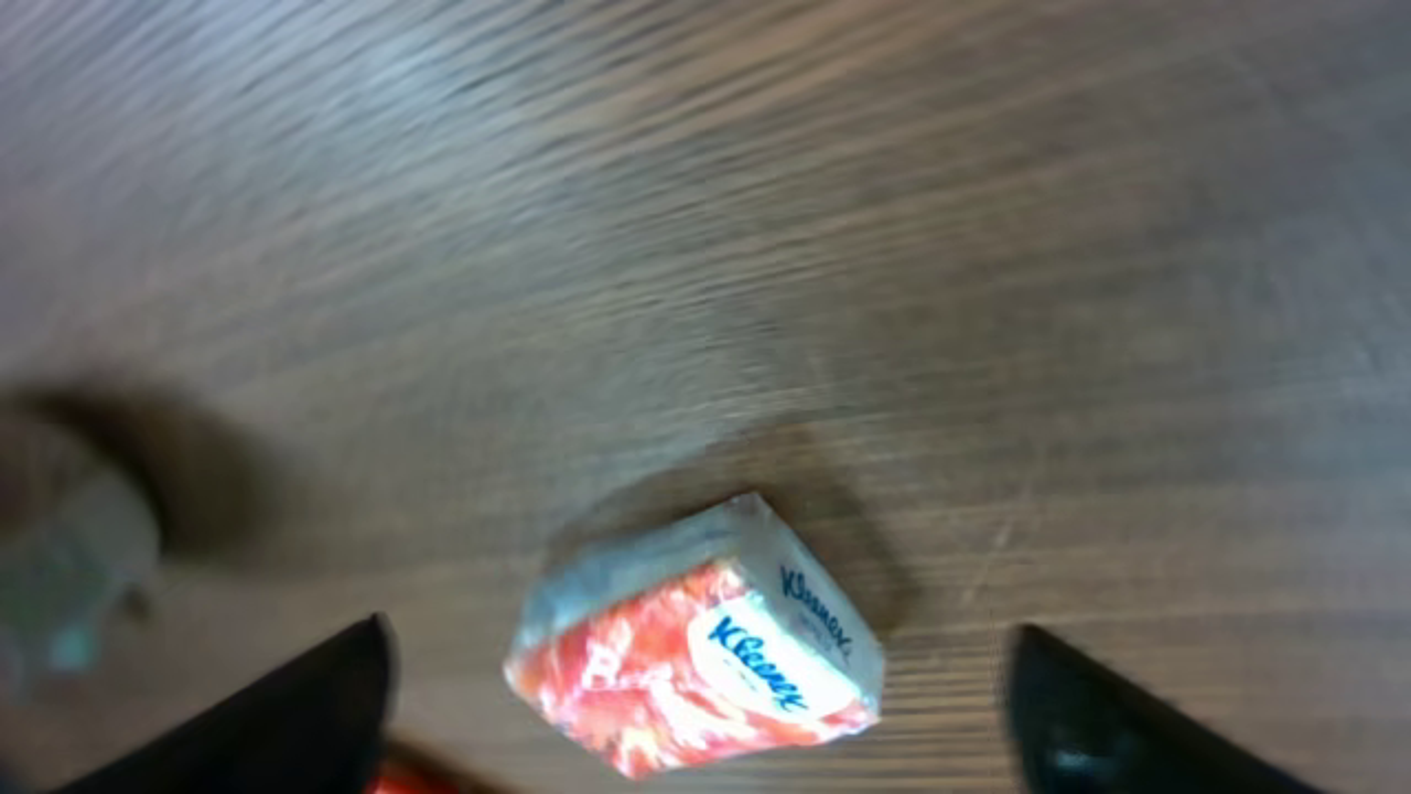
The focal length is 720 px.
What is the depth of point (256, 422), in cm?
18.0
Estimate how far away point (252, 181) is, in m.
0.142
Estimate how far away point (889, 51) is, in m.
0.104
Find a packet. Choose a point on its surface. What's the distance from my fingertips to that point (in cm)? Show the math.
Where the fingertips would meet: pixel (697, 658), depth ≈ 9.5 cm
Packet: pixel (693, 660), depth ≈ 13.8 cm
Forward = object depth − fingertip depth = 13.8 − 9.5 = 4.3 cm
Right of the fingertips ≈ -0.1 cm
Down from the fingertips ≈ 1.7 cm
Total distance = √(forward² + right² + down²) = √(4.3² + (-0.1)² + 1.7²) = 4.6 cm
